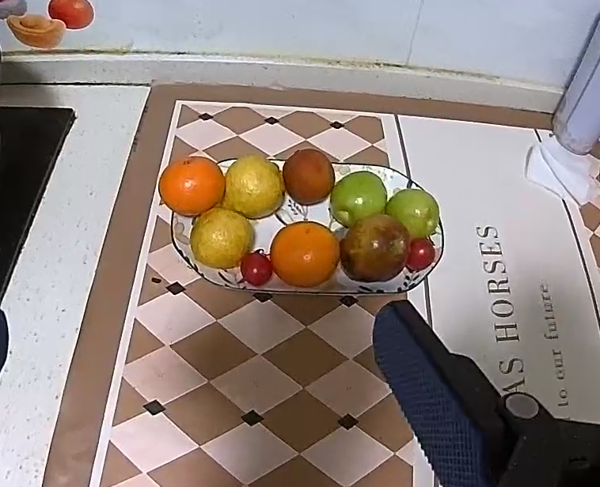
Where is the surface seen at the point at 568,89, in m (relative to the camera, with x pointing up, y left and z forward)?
(0.194, -0.396, 0.596)

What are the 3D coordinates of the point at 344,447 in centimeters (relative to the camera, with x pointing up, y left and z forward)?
(-17.4, -4.5, 38.9)

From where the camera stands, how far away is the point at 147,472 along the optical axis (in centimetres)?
35.4

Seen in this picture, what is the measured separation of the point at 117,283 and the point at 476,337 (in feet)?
1.164

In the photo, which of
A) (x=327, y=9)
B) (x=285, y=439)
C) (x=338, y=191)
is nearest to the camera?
(x=285, y=439)

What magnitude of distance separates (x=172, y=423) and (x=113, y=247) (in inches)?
7.38

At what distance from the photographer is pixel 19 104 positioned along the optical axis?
55.1 centimetres

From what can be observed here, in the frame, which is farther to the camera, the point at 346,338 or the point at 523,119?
the point at 523,119

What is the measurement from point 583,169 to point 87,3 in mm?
694

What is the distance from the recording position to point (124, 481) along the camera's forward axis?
347 mm

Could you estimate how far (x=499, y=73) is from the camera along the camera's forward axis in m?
0.617

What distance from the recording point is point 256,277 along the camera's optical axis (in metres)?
0.429

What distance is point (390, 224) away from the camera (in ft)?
1.414

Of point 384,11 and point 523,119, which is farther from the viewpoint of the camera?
point 523,119

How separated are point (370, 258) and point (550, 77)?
1.448 ft

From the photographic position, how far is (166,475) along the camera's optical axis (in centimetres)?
35.5

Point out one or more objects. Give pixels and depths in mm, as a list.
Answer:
- oval plate (405, 281): 460 mm
- fruits (305, 255): 422 mm
- counter (26, 262): 435 mm

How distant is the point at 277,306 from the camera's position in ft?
1.486
